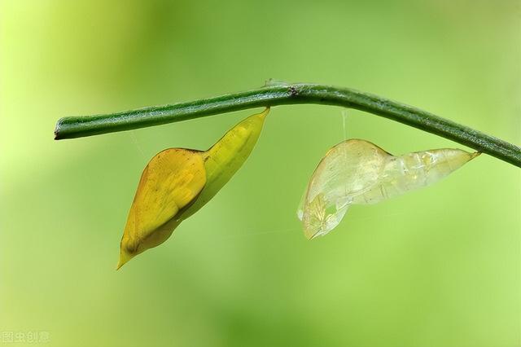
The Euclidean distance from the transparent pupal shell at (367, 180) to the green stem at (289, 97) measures 0.019 m.
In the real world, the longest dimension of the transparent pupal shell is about 0.021 m.
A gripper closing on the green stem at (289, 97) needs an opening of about 0.002 m.
